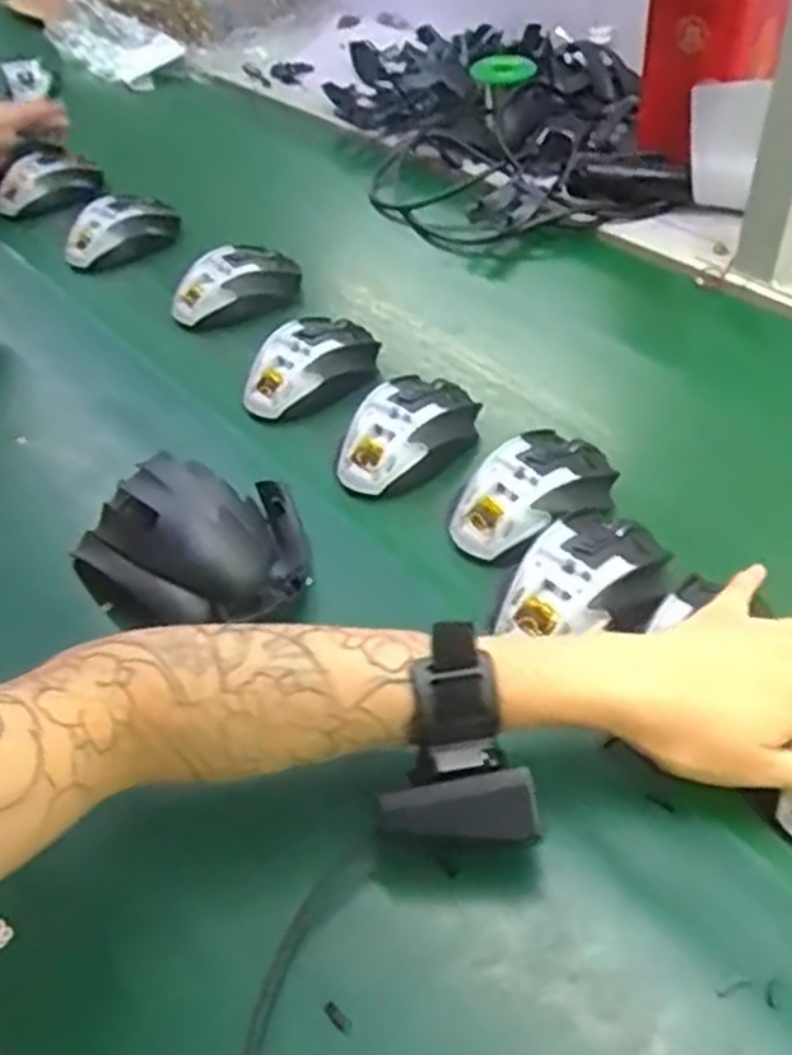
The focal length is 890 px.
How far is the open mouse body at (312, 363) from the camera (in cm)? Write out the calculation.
Edge pixels: (244, 409), (371, 333)
Actual span ≈ 11.3 cm
Span in pixels = √((371 − 244)² + (409 − 333)²) = 148 px
Distance from the camera = focal length × actual span / span in pixels = 890 × 11.3 / 148 = 68.0 cm
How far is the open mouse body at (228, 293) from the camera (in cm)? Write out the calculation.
Edge pixels: (171, 311), (300, 269)
Actual span ≈ 11.9 cm
Span in pixels = √((300 − 171)² + (311 − 269)²) = 136 px
Distance from the camera = focal length × actual span / span in pixels = 890 × 11.9 / 136 = 77.9 cm
